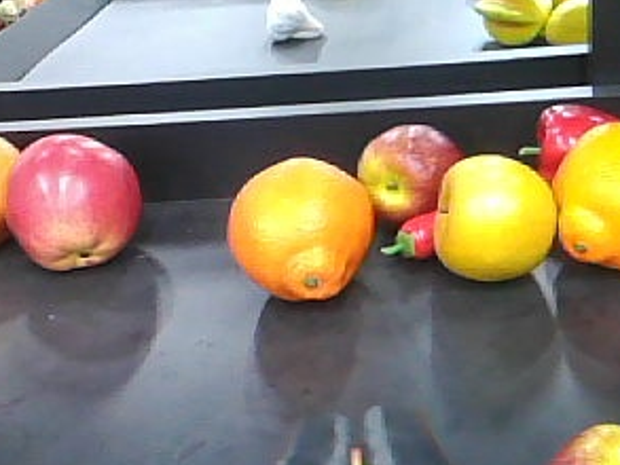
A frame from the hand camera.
**When you look at this photo, can you tell me which of the two, the point at (462, 96) or the point at (470, 15), is positioned farther away from the camera that took it?**
the point at (470, 15)

**Along the viewing direction, how far away is the point at (398, 161)? Roughly is fine.**
~74cm

**Work out how far the point at (193, 235) is from the camera's viewpoint. Roughly is fine.**
~82cm

**Let me know the depth of the point at (13, 332). Roughly is fine.**
~71cm

**How far off is the point at (47, 411) from whoever took this picture? Roughly is fine.**
~62cm

